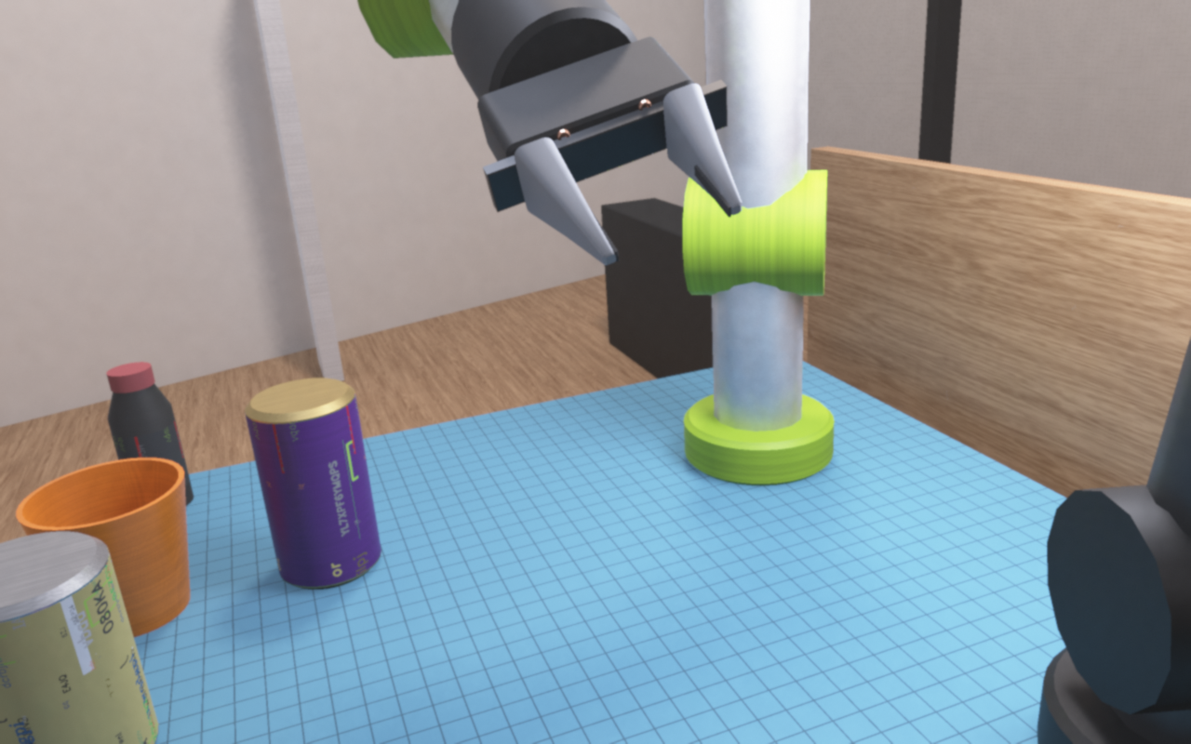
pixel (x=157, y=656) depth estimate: 52 centimeters
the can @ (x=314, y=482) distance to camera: 55 centimeters
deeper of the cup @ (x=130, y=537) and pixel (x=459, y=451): pixel (x=459, y=451)
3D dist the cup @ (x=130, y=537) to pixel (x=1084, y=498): 49 centimeters
